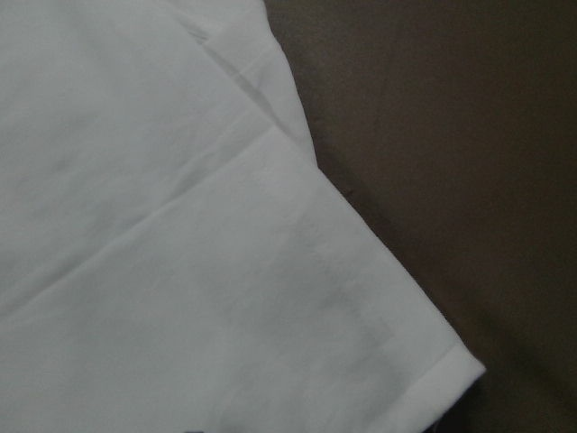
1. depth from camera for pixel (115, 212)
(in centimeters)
Depth: 17.9 centimeters.
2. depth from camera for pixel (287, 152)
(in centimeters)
Depth: 17.5 centimeters.
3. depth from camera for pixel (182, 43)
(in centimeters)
Depth: 19.6 centimeters.
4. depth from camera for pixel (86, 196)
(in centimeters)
Depth: 18.3 centimeters.
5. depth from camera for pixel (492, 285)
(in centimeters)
Depth: 15.3 centimeters.
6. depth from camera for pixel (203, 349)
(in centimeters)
Depth: 16.0 centimeters.
